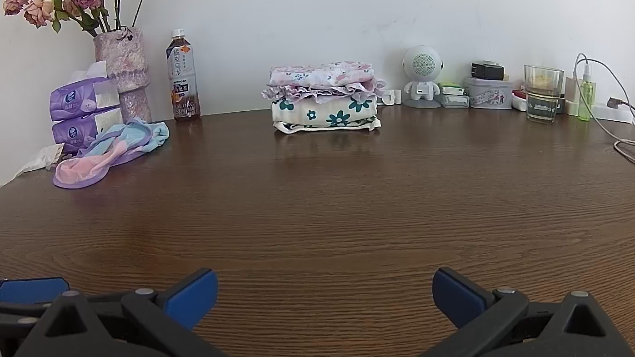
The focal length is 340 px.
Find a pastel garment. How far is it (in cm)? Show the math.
Location: (342, 113)
Opposite edges: (272, 116), (376, 112)
Size in pixels = sqrt((376 - 272)^2 + (116 - 112)^2) = 104 px
True size ≈ 16.3 cm
Distance = focal length * true size / size in pixels = 340 * 16.3 / 104 = 53.3 cm
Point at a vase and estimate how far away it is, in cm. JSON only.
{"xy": [122, 50], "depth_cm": 60.3}
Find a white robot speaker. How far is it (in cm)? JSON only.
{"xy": [422, 64], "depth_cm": 64.3}
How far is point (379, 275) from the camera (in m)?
0.209
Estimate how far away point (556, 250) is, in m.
0.209
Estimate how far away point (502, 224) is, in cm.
25.1
